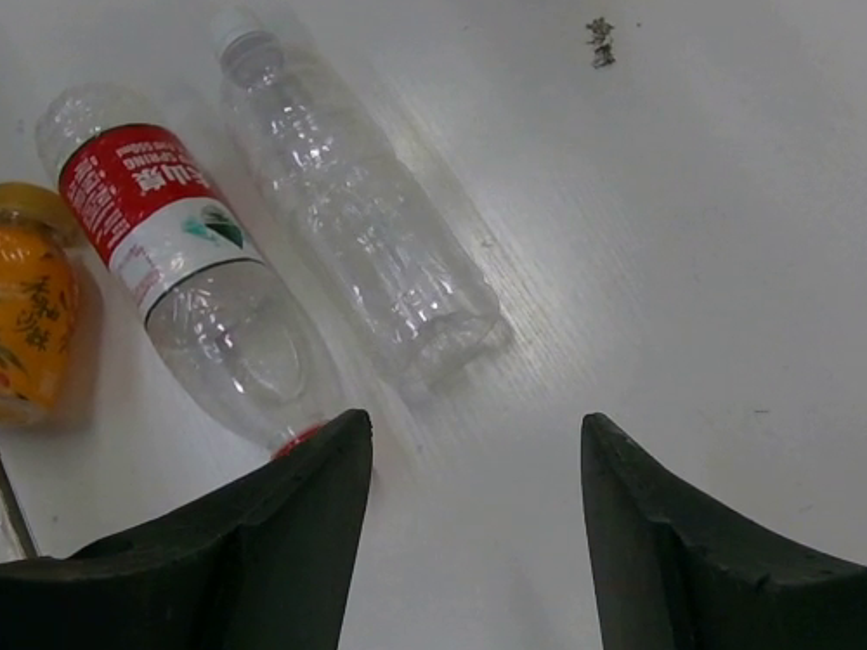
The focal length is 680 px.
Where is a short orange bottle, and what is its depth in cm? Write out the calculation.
Pixel: (4, 297)
Edges: (3, 184), (3, 422)
Apparent size = 422 - 184 = 238 px
Physical size ≈ 12.0 cm
Depth = focal length * physical size / apparent size = 680 * 12.0 / 238 = 34.3 cm
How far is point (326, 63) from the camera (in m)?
0.375
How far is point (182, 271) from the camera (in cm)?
29.5
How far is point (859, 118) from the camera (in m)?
0.332
